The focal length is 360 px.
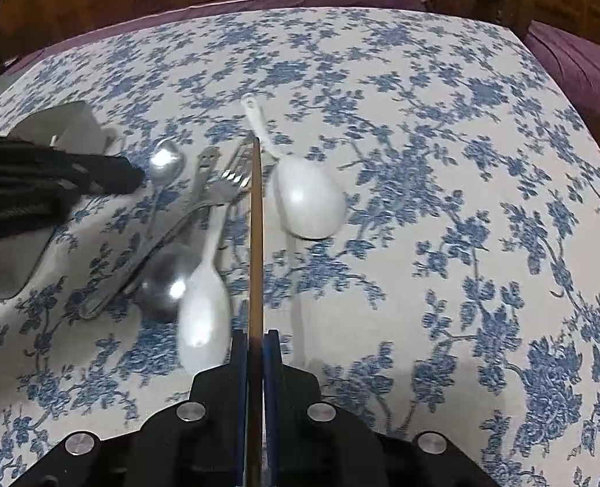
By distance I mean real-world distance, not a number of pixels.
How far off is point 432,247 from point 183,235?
0.557ft

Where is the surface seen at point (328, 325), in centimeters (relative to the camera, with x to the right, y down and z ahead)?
(1.6, 4.5, 19.5)

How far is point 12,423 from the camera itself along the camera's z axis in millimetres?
157

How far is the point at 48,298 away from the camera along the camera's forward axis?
0.217 m

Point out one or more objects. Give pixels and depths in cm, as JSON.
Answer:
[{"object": "table", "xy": [459, 189], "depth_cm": 24.8}, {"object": "brown chopstick", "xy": [255, 235], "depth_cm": 15.9}]

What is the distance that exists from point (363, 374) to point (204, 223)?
0.491 feet

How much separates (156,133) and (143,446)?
0.327 metres

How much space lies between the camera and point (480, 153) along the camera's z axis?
27.0 cm

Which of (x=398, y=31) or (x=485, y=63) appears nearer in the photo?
(x=485, y=63)

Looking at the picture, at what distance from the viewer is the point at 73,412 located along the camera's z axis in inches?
6.51

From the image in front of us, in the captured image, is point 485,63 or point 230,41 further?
point 230,41

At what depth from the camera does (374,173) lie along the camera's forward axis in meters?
0.263

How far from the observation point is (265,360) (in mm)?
105

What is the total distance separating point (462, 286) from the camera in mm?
201

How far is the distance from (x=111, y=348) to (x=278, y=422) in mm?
161

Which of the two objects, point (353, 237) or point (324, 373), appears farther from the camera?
point (353, 237)

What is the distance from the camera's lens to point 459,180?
0.254m

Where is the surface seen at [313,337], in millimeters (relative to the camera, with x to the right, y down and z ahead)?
(8, 51, 191)
